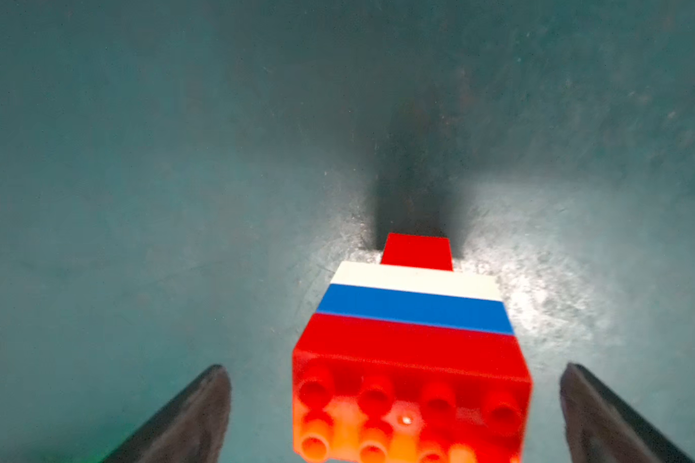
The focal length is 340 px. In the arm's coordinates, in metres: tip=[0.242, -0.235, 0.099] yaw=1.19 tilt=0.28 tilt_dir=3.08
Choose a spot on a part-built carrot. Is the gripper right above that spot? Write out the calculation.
Part-built carrot: pixel (412, 357)
Spot straight below the gripper: (395, 393)
Offset right in the picture ≈ 0.005 m
Offset up in the picture ≈ 0.012 m
Picture right, in the arm's axes = (cos(yaw), sin(yaw)) = (cos(1.19), sin(1.19)) = (0.372, 0.928)
Picture up, in the arm's axes = (-sin(yaw), cos(yaw)) = (-0.928, 0.372)
Move = offset right · picture right + offset up · picture up = 0.005 · (0.372, 0.928) + 0.012 · (-0.928, 0.372) = (-0.009, 0.009) m
Goal = tip + move = (0.242, -0.235) + (-0.009, 0.009) = (0.233, -0.226) m
Distance to move = √((-0.009)² + 0.009²) = 0.013 m
Lined up (within 0.02 m)? 0.013 < 0.02, so yes
